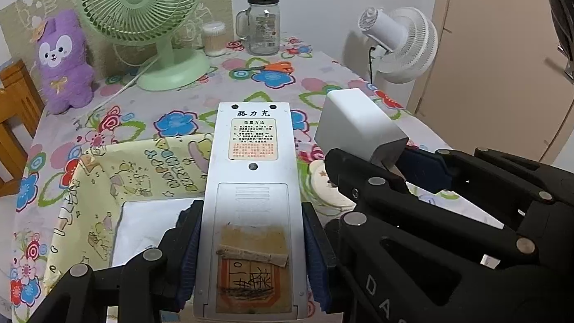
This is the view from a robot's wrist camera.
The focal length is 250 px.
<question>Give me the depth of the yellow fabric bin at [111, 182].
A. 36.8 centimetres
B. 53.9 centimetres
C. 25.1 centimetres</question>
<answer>C</answer>
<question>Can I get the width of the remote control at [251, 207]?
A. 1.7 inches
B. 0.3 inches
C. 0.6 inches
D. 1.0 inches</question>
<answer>A</answer>
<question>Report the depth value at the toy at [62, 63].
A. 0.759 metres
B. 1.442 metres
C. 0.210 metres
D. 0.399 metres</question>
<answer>D</answer>
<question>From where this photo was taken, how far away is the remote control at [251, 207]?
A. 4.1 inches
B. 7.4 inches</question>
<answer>A</answer>
